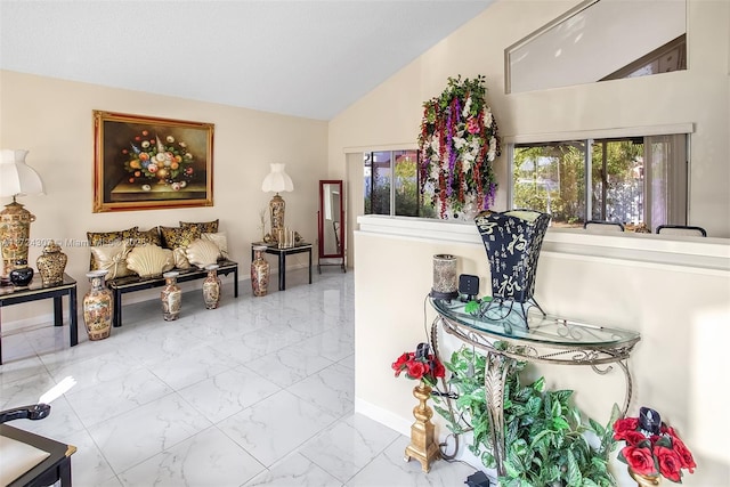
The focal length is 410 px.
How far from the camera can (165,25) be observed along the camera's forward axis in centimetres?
396

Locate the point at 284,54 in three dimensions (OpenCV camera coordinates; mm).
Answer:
(-976, -2298, 4984)

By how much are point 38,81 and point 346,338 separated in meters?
4.14

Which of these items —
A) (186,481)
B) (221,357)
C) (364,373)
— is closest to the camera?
(186,481)

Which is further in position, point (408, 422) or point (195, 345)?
point (195, 345)

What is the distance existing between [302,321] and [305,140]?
146 inches

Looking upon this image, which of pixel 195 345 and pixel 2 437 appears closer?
pixel 2 437

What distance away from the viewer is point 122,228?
5039 millimetres

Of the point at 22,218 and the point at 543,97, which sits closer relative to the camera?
the point at 22,218

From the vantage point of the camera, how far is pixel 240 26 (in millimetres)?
4273

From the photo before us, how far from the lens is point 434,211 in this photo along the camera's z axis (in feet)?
21.3

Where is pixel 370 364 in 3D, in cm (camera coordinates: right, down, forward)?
(3, 76, 258)

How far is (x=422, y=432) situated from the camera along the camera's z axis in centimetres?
213

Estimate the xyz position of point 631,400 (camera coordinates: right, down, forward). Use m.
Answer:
(1.05, 0.62, 1.62)

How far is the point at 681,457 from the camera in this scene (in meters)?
1.35

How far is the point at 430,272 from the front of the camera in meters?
2.22

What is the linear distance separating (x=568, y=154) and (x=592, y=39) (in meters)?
1.35

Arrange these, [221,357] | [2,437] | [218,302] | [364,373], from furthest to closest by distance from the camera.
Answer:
[218,302]
[221,357]
[364,373]
[2,437]

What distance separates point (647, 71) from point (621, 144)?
79 centimetres

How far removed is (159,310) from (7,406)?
2.15 metres

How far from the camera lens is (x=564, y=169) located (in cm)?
517

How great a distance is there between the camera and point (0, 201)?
412 cm

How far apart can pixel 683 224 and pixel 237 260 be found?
18.8ft
